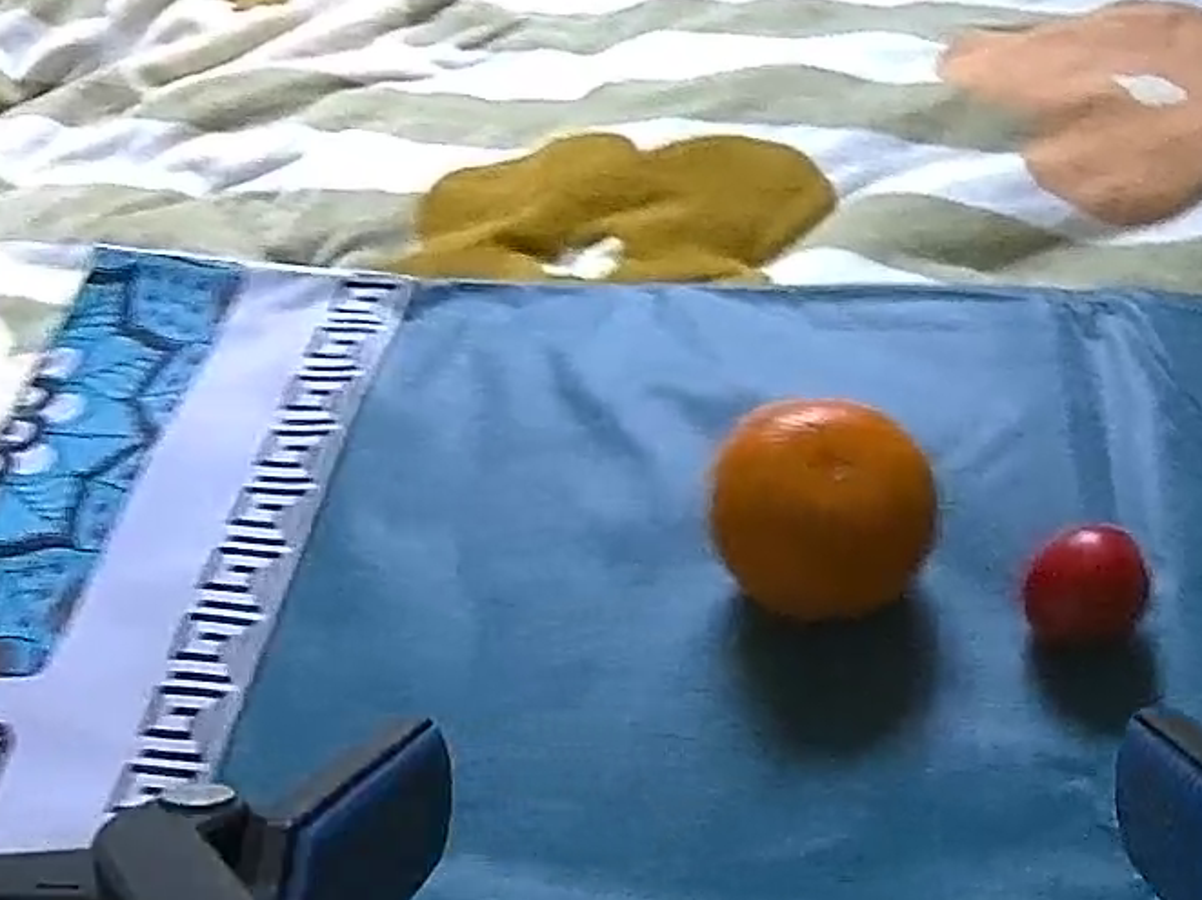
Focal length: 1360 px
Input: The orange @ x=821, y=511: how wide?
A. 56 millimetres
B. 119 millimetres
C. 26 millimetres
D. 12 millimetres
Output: A
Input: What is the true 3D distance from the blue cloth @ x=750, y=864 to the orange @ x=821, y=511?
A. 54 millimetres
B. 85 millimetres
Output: B
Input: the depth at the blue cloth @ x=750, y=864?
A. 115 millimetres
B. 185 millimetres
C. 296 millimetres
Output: C
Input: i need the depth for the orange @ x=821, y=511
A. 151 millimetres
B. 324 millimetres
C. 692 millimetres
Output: B
